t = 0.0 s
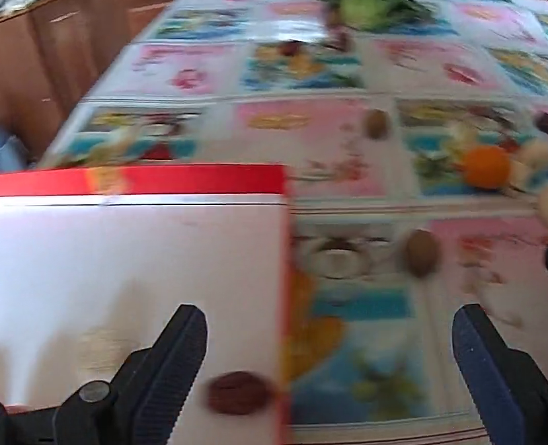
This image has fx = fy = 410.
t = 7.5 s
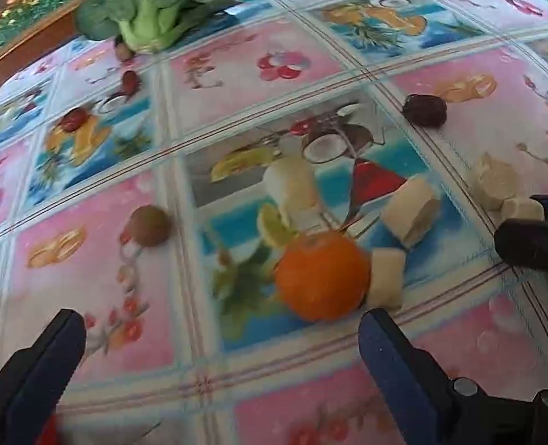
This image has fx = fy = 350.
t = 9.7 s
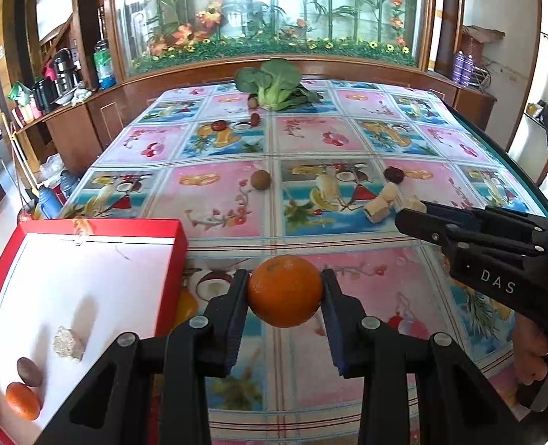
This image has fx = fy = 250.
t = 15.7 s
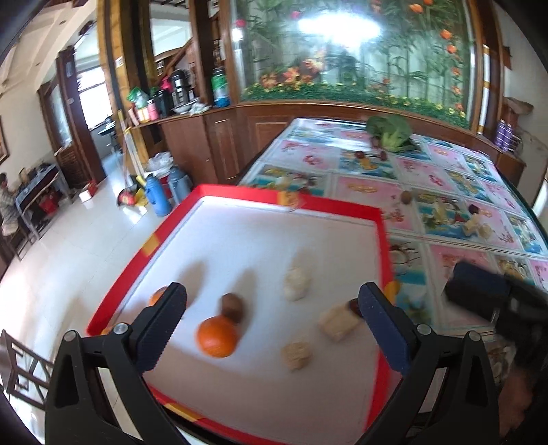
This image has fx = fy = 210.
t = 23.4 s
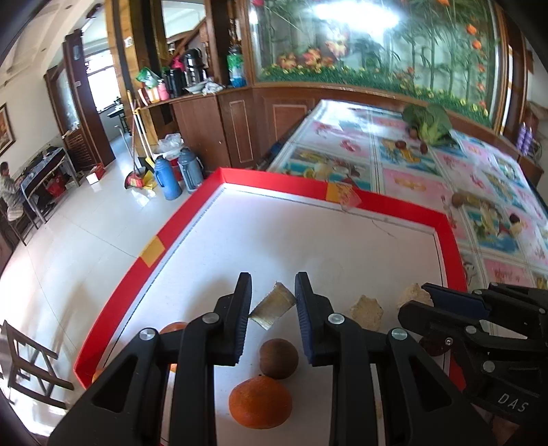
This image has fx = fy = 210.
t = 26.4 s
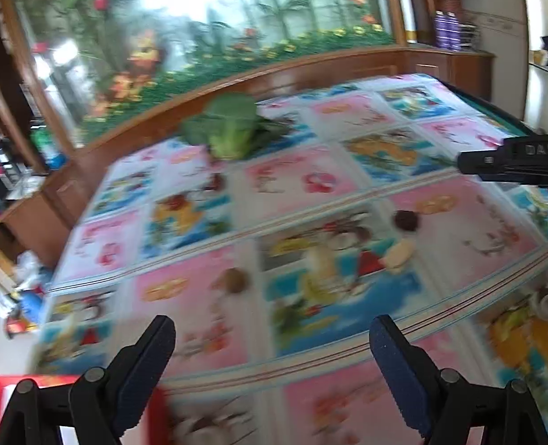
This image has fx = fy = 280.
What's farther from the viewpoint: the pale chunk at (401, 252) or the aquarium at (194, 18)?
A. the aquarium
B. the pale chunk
A. the aquarium

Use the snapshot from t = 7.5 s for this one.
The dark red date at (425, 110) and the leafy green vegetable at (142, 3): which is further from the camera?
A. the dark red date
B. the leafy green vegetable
B. the leafy green vegetable

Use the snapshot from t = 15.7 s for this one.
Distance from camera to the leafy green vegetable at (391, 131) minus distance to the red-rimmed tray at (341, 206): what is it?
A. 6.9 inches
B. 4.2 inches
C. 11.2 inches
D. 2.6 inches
A. 6.9 inches

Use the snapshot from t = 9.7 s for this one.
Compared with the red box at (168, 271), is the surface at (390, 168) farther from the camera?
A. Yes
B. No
A. Yes

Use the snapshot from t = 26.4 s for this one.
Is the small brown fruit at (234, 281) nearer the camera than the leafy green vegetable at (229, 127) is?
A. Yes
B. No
A. Yes

